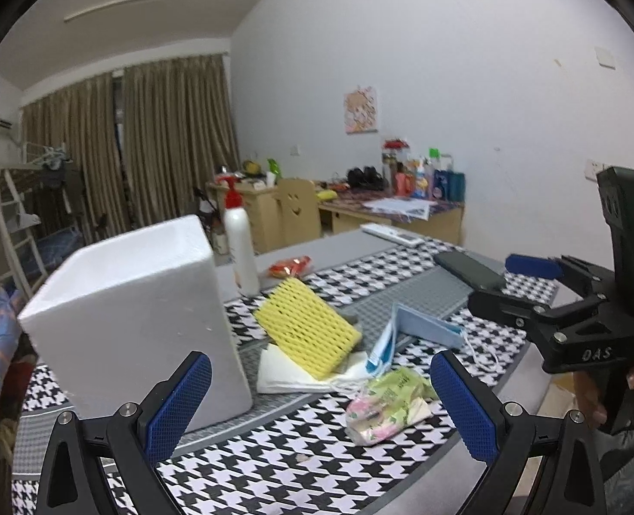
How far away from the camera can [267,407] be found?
22.5 cm

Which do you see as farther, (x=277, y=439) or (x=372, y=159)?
(x=372, y=159)

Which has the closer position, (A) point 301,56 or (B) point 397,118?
(B) point 397,118

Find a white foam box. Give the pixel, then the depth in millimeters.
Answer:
(142, 316), 146 millimeters

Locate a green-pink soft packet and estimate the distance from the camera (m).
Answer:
(388, 399), 0.195 m

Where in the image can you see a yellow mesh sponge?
(307, 331)

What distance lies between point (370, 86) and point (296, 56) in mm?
1006

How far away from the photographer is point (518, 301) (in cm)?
11.5

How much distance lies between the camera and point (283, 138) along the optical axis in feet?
7.965

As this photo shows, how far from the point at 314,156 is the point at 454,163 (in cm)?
123.9

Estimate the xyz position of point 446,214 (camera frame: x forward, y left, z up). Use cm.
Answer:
(105.5, -56.7, 19.6)

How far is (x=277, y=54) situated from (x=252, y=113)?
90.8 cm

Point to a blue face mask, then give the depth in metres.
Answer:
(421, 328), 0.292 metres

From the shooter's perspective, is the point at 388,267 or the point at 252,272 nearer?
the point at 252,272

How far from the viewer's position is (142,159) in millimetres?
2842

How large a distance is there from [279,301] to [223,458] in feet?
0.588

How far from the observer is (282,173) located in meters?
2.621

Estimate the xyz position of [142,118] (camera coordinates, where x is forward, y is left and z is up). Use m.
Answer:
(2.643, 2.335, 1.914)

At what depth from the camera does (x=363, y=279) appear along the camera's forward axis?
0.464 meters

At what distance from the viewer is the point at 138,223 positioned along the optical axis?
305.7cm

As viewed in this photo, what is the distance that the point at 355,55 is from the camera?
138.4 cm
